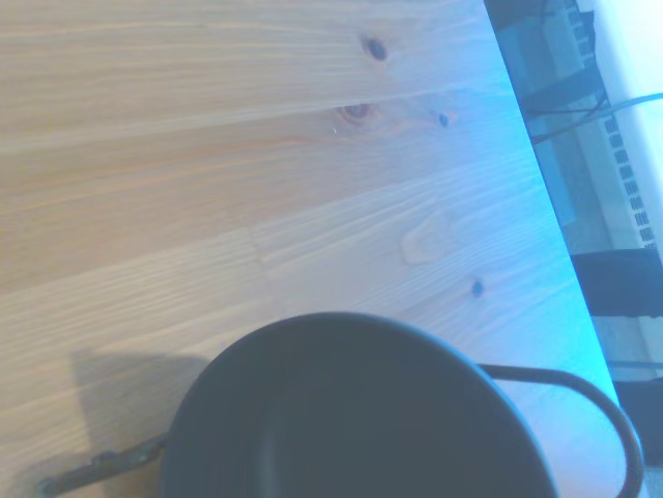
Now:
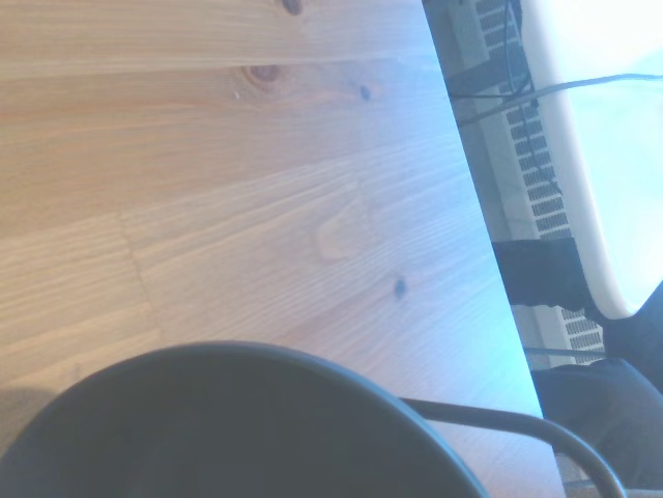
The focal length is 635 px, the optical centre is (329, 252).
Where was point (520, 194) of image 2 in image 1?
[622, 203]
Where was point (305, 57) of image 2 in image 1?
[390, 95]
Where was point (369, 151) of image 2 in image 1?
[447, 171]
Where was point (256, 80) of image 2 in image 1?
[350, 117]
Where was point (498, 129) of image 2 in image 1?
[596, 137]
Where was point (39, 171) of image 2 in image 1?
[194, 198]
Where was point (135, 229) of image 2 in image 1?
[260, 240]
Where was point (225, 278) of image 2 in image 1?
[328, 278]
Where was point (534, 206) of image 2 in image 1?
[637, 216]
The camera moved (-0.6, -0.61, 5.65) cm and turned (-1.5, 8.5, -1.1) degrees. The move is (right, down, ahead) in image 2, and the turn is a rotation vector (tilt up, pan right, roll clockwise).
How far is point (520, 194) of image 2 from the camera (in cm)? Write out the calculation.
In image 1: (622, 203)
Lens distortion: small
Corrected for the turn = (622, 203) rotated by (1.5, -8.5, 1.1) degrees = (516, 194)
Disparity in x = 516 − 520 = -4 px, too small to triangulate
Depth by eye ≈ 186.4 cm
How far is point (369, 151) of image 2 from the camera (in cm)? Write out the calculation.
In image 1: (447, 171)
Lens distortion: small
Corrected for the turn = (447, 171) rotated by (1.5, -8.5, 1.1) degrees = (353, 157)
Disparity in x = 353 − 369 = -16 px
Pixels from centre = 353 − 329 = 24 px
Depth = (focal length × move right − pixels from centre × move ahead) / disparity = (635 × (-0.6) − 24 × 5.65) / (-16) = (-381 − 135.6) / (-16) = -516.6 / (-16) = 32.3 cm
